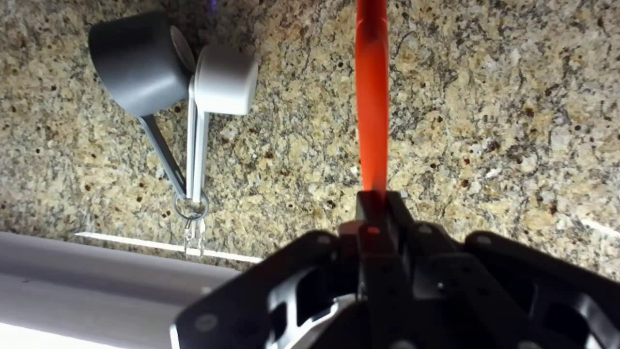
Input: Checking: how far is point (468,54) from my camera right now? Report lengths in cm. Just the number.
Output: 31
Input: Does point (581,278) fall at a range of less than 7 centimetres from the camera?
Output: no
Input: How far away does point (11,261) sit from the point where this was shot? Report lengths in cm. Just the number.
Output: 38
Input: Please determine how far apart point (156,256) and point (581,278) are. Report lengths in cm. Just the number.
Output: 38
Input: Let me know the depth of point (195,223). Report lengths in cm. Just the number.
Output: 37
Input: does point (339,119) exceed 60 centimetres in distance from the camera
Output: no
